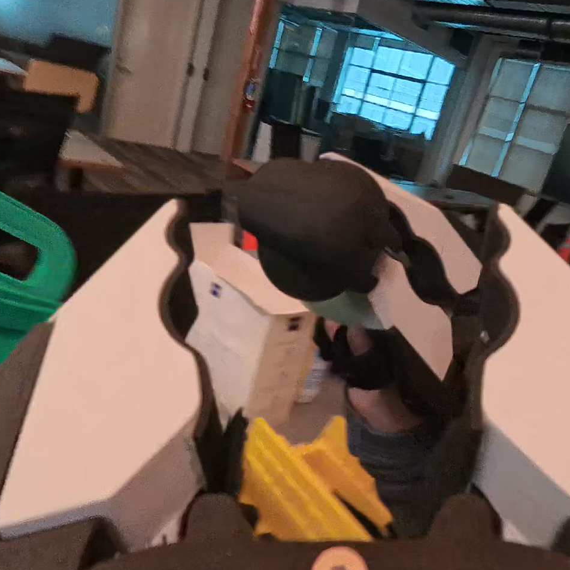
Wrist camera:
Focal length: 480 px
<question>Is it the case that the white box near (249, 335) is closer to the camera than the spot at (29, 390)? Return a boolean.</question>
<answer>false</answer>
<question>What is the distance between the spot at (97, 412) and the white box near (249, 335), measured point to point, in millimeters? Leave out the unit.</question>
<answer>633</answer>
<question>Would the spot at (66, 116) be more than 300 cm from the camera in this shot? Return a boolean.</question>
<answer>false</answer>
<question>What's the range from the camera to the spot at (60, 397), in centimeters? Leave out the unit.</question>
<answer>8.1</answer>
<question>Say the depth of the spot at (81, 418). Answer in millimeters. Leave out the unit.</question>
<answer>77</answer>
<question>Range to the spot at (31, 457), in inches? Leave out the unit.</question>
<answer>2.9</answer>
